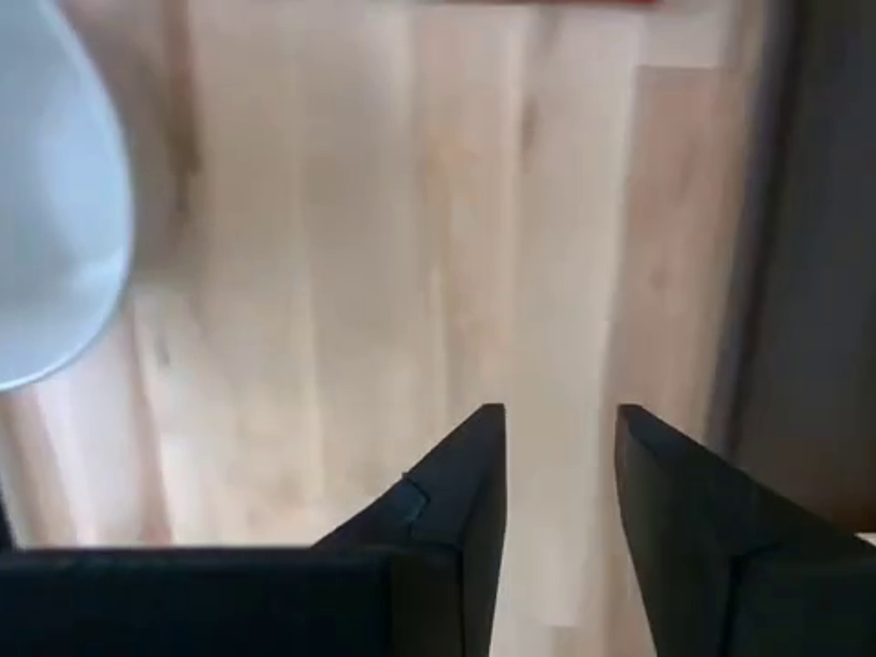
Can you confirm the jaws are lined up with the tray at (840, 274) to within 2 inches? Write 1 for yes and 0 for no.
0
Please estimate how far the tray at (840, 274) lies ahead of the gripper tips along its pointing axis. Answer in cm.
approximately 14.0 centimeters
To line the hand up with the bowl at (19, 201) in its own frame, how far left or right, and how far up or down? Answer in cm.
23.5 centimeters left, 2.1 centimeters up
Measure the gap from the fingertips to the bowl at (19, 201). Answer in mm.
approximately 292 millimeters
